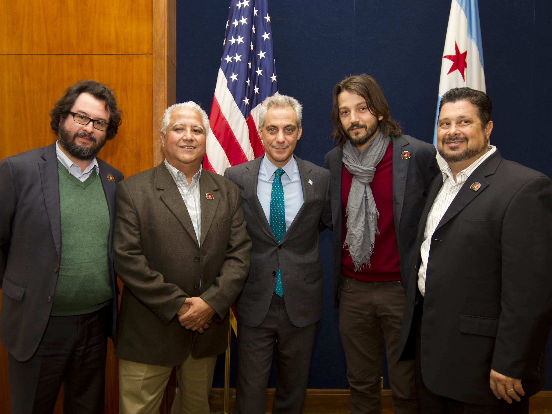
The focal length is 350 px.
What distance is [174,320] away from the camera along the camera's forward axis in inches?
74.1

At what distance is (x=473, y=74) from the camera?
2.78m

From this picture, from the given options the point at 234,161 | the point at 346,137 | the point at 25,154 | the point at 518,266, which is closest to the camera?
the point at 518,266

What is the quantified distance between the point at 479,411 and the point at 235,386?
2197 millimetres

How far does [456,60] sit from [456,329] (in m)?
2.19

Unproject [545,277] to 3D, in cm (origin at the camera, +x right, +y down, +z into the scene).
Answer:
(104, 27, 136)

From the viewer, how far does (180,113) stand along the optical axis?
2.04 m

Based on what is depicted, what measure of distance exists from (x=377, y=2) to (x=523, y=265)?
2533 millimetres

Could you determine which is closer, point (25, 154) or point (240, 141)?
point (25, 154)

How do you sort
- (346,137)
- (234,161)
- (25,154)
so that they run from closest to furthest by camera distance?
(25,154), (346,137), (234,161)

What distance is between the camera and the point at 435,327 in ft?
5.25

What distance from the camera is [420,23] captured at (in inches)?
117

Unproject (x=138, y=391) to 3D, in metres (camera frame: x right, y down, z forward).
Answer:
(-0.74, 1.00, 1.92)

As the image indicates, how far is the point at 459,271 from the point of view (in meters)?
1.53

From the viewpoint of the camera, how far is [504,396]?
1.42m

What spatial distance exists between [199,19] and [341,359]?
3.21 m

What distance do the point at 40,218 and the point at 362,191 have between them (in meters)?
1.75

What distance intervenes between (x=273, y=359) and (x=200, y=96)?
2.40m

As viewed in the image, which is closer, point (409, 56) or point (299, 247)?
point (299, 247)

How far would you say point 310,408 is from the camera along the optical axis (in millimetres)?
3142

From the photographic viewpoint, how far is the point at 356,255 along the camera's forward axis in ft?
7.02

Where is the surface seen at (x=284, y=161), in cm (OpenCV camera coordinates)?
(5, -28, 220)
